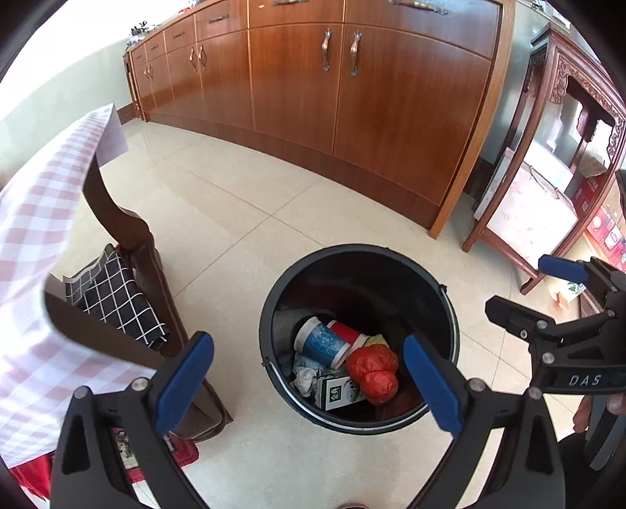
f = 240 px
Between the surface at x=452, y=164 and the small box at pixel x=338, y=391, which is further from where the shot was taken?
a: the small box at pixel x=338, y=391
b: the surface at x=452, y=164
b
Between the red crumpled bag at pixel x=373, y=372 and the red cup at pixel x=346, y=333, which is further from where the shot was taken?
a: the red crumpled bag
b: the red cup
b
Between the dark wooden leg at pixel x=117, y=223 and the surface at x=400, y=208, which is further from where the shot was taken?
a: the dark wooden leg at pixel x=117, y=223
b: the surface at x=400, y=208
b
Between the surface at x=405, y=172 and the black trash bucket at pixel x=274, y=305, which is further from where the shot was taken?
a: the surface at x=405, y=172
b: the black trash bucket at pixel x=274, y=305
a
What is the distance between the camera and the black grid-pattern cushion at pixel x=117, y=297?
a: 232 mm
b: 661 mm
c: 391 mm
d: 137 mm
c
Tell me the distance from the viewpoint to the blue cup at pixel x=319, y=342.
a: 635 mm
b: 391 mm
b
